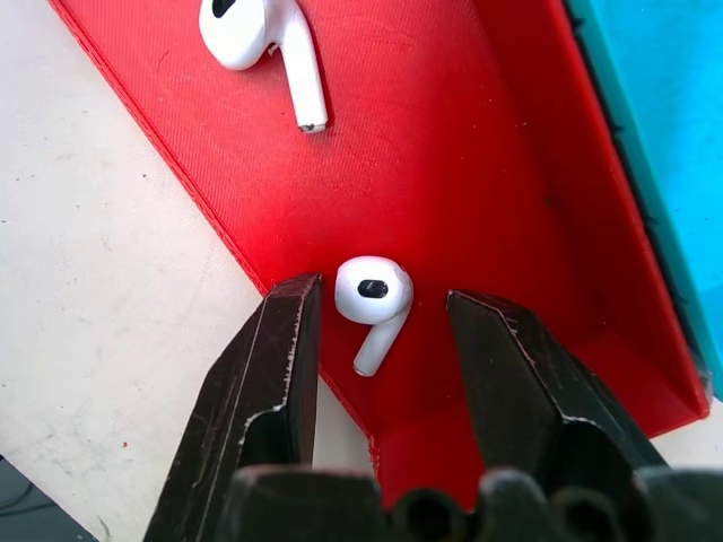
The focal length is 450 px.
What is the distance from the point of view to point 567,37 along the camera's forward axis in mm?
62

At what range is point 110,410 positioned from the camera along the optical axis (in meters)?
0.11

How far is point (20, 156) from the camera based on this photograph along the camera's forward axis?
96 millimetres

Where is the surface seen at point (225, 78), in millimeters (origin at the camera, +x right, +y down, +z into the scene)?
(-27, -40, 93)

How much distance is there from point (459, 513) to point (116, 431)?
97 millimetres

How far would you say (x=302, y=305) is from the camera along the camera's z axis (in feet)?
0.29

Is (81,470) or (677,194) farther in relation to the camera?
(81,470)

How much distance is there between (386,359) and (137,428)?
68mm

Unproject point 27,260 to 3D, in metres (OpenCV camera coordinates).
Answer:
(-0.077, -0.002, 0.103)

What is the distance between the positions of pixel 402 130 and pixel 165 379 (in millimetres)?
83

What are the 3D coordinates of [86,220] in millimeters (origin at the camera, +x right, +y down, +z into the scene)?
(-61, -11, 100)

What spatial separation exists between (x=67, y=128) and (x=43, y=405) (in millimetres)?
72

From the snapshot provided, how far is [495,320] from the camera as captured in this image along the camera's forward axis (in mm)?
80

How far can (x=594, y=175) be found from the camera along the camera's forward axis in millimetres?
74

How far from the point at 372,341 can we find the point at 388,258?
0.065 feet

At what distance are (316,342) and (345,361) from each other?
1.6 centimetres

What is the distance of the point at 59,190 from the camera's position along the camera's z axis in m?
0.10

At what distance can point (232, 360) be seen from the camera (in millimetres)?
69

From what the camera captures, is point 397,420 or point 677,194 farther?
point 397,420

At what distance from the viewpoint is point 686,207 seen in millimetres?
78
